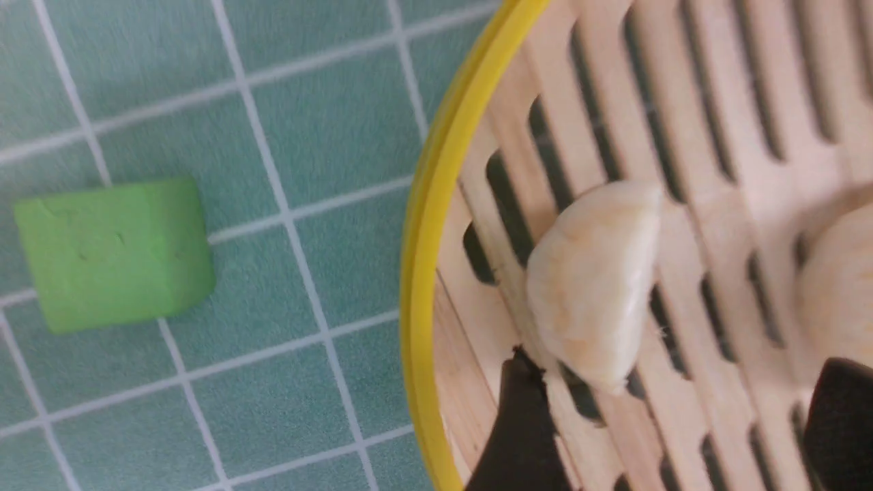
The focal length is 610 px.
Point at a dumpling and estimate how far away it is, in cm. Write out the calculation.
Location: (592, 256)
Opposite edges: (572, 370), (605, 184)
Apparent span = √((605 − 572)² + (370 − 184)²) = 189 px
True span ≈ 5.0 cm
Distance = focal length × true span ÷ apparent span = 610 × 5.0 ÷ 189 = 16.1 cm
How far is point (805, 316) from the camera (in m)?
0.181
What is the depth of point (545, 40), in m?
0.154
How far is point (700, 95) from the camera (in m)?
0.165
